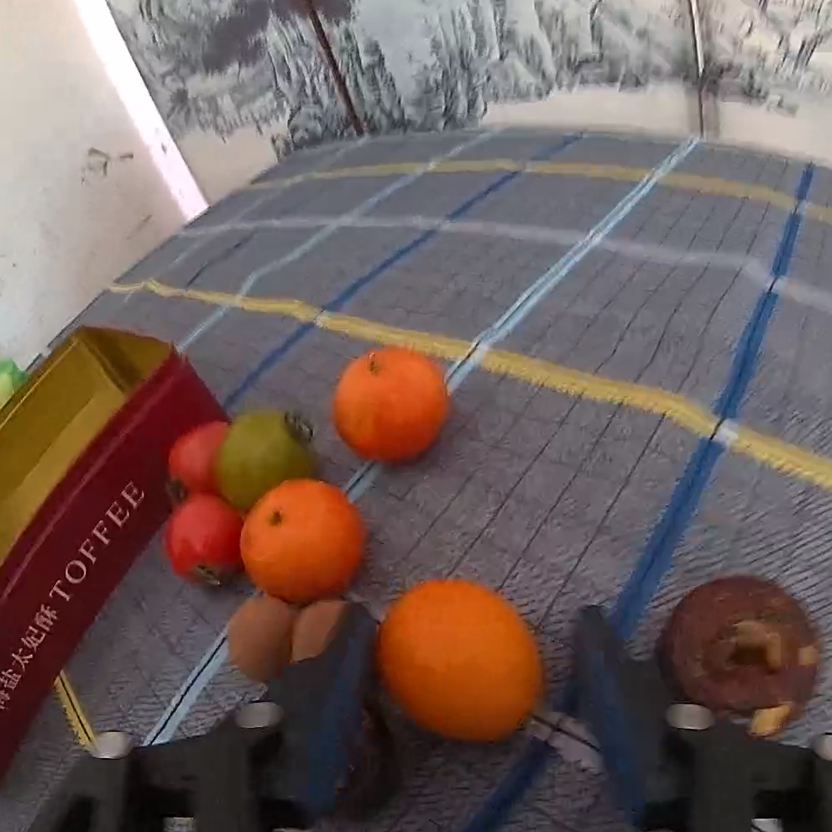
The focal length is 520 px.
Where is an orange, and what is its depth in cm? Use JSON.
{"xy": [457, 656], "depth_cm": 10.1}
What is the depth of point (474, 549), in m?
0.155
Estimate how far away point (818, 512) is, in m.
0.134
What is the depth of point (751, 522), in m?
0.138
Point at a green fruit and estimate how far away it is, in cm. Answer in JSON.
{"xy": [266, 448], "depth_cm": 16.0}
